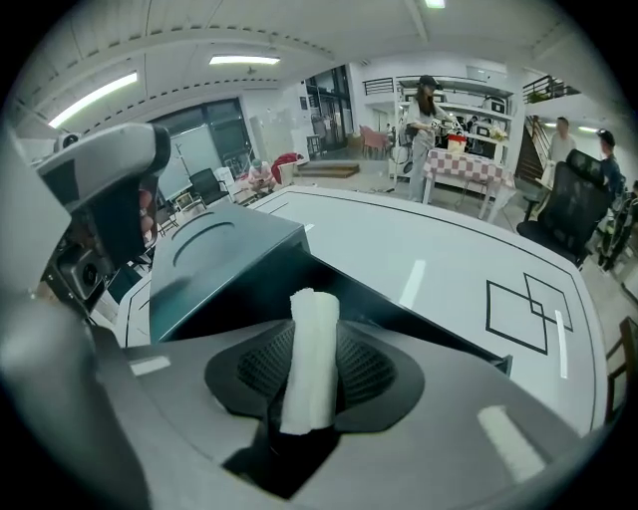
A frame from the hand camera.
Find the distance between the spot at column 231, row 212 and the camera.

Around 20.3 centimetres.

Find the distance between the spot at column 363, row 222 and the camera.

Around 24.7 centimetres.

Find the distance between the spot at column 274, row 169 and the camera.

Around 208.5 centimetres.

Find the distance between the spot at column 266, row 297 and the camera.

Around 12.5 centimetres.

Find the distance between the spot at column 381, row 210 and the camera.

Around 26.7 centimetres.

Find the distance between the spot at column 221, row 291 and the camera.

Around 9.4 centimetres.

